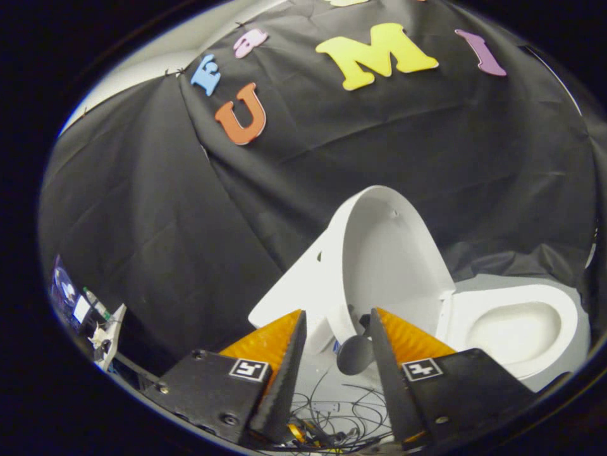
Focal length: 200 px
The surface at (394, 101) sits 55.5 centimetres from the camera.
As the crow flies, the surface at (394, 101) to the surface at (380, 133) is 16.8 centimetres.
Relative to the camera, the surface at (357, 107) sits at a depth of 63.6 centimetres.
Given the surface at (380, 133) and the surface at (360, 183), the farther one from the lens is the surface at (360, 183).
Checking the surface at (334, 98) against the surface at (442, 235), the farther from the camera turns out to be the surface at (442, 235).
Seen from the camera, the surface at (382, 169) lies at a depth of 74.7 centimetres.
